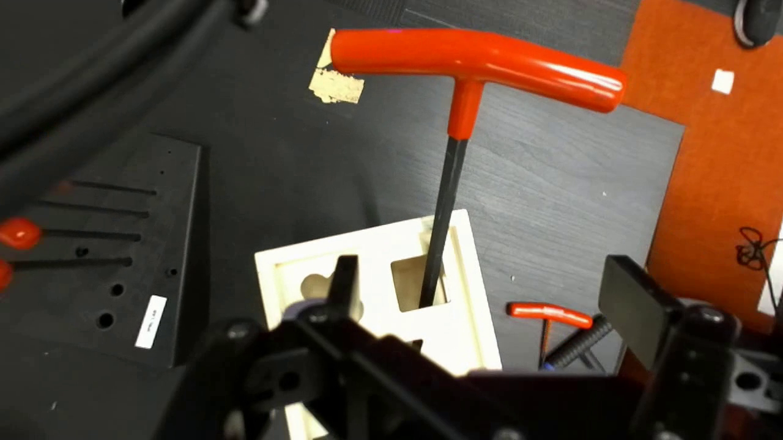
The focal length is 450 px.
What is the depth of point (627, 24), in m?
1.230
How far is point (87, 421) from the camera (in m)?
0.406
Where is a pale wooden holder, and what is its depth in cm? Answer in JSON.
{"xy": [376, 263], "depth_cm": 29.2}
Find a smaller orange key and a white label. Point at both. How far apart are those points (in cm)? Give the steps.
Smaller orange key: at (550, 313), depth ≈ 41.7 cm
White label: at (151, 321), depth ≈ 36.9 cm
Offset in the image plane ≈ 34.5 cm
Depth offset = 41.7 − 36.9 = 4.8 cm
Straight-line distance = √(offset in the image plane² + depth offset²) = √(34.5² + 4.8²) = 34.8 cm
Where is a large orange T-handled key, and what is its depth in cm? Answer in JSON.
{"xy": [477, 55], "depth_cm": 18.6}
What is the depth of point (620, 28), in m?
1.229
